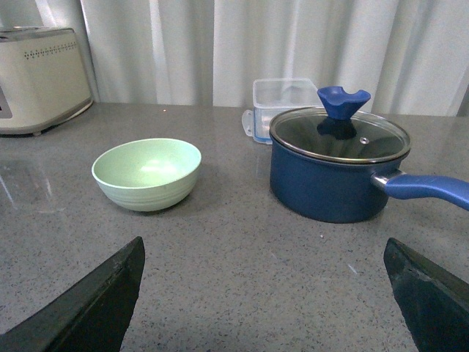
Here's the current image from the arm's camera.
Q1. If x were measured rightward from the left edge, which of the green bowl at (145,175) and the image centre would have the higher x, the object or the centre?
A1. the centre

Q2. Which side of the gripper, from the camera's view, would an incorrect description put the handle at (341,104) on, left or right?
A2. left

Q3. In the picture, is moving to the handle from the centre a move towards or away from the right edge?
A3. towards

